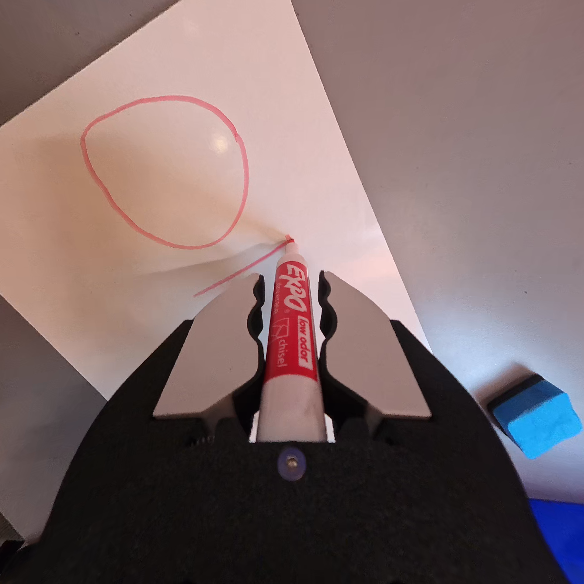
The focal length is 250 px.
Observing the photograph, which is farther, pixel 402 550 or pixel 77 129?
pixel 77 129

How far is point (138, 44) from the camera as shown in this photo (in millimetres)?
121

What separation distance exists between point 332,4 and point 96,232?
0.579 feet

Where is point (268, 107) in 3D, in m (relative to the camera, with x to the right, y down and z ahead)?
(-0.013, -0.100, 0.133)

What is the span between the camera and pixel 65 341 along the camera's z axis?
6.63 inches

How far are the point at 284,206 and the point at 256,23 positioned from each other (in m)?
0.09

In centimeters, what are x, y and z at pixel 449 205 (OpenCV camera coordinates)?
(9.9, -5.5, 15.5)

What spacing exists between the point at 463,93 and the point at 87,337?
0.28 metres

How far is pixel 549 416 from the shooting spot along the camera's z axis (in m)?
0.19

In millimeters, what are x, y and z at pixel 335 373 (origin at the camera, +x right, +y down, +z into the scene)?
(13, 24, 72)

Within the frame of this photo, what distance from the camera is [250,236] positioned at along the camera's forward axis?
154 millimetres

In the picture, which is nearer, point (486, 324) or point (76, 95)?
point (76, 95)

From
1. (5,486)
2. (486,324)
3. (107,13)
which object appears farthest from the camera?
(5,486)

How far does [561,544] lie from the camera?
0.21m

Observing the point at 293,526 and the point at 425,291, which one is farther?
the point at 425,291

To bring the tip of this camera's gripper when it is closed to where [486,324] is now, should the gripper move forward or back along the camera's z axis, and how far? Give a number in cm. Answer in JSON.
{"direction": "forward", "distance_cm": 3.9}

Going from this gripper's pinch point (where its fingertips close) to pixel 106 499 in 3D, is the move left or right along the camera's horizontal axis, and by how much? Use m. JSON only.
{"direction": "left", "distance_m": 0.036}

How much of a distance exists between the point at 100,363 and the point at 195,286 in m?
0.09

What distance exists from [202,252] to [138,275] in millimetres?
44

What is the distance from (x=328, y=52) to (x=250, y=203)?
0.09 meters

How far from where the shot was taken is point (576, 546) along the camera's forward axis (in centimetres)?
20.8

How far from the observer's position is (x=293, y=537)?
0.133ft

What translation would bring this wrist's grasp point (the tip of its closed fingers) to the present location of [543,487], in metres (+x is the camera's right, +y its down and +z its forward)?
(0.252, 0.204, 0.101)

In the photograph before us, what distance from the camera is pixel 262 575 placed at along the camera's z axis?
0.04 m

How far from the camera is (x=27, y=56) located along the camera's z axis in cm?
12.1

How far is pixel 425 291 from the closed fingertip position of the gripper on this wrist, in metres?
0.10

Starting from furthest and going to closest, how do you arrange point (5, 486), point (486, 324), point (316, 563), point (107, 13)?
point (5, 486) → point (486, 324) → point (107, 13) → point (316, 563)
